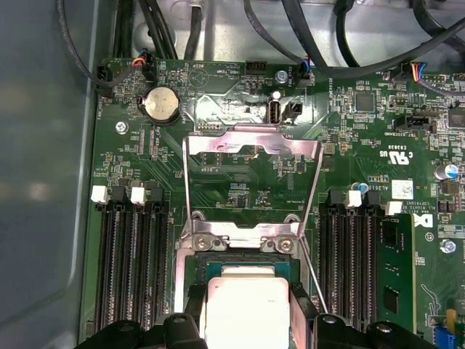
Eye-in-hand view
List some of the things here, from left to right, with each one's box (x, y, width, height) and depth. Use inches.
1. black cable: [57, 0, 77, 88]; 5.3 in
2. green motherboard: [80, 60, 385, 282]; 6.1 in
3. black RAM slot: [94, 206, 19, 126]; 6.2 in
4. silver screw: [116, 121, 13, 14]; 6.7 in
5. black RAM slot: [118, 212, 15, 108]; 6.3 in
6. black cable: [139, 0, 30, 59]; 7.4 in
7. black cable: [147, 0, 31, 60]; 7.4 in
8. black RAM slot: [151, 211, 17, 115]; 6.4 in
9. metal CPU socket bracket: [174, 124, 149, 188]; 6.3 in
10. black cable: [184, 7, 18, 53]; 7.6 in
11. black cable: [243, 0, 59, 64]; 4.9 in
12. silver screw: [275, 71, 13, 13]; 6.9 in
13. black cable: [281, 0, 184, 79]; 5.4 in
14. silver screw: [323, 316, 13, 8]; 4.2 in
15. black cable: [336, 12, 24, 56]; 7.3 in
16. silver screw: [376, 324, 16, 9]; 3.9 in
17. black cable: [417, 80, 48, 17]; 6.5 in
18. cylindrical capacitor: [434, 164, 24, 16]; 6.5 in
19. silver screw: [440, 239, 16, 15]; 6.6 in

